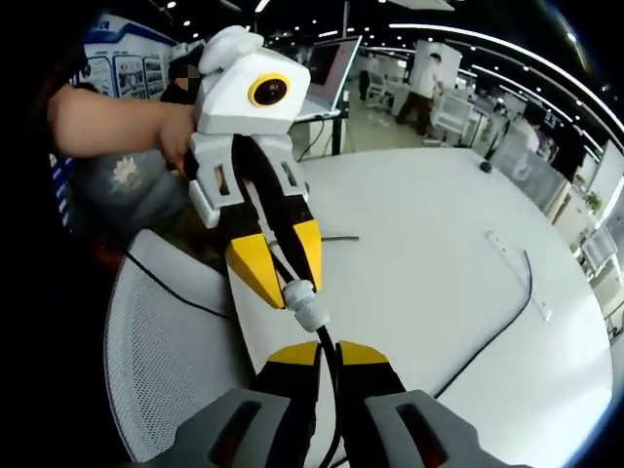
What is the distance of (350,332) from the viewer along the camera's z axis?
0.910 feet

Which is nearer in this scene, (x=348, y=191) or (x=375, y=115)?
(x=348, y=191)

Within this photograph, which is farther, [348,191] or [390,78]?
[390,78]

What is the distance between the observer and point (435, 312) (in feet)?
0.966

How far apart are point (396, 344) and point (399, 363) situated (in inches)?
1.16

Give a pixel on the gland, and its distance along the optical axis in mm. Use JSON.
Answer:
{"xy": [304, 301], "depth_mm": 123}

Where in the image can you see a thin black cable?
[329, 349]

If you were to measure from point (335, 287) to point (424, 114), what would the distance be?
11.769ft

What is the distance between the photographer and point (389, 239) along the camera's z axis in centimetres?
39.3

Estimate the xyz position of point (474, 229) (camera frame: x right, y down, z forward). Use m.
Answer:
(0.393, -0.033, 0.425)

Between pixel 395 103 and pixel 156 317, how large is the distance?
457.2cm

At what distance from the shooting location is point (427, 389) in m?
0.214

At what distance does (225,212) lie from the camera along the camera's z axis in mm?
114

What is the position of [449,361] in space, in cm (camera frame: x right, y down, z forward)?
(20.2, 18.6, 23.8)

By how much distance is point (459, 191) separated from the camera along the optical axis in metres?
0.532

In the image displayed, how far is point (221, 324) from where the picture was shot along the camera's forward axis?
0.894ft

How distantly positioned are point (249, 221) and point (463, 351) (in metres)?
0.360

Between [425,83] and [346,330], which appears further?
[425,83]

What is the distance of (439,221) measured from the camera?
17.08 inches
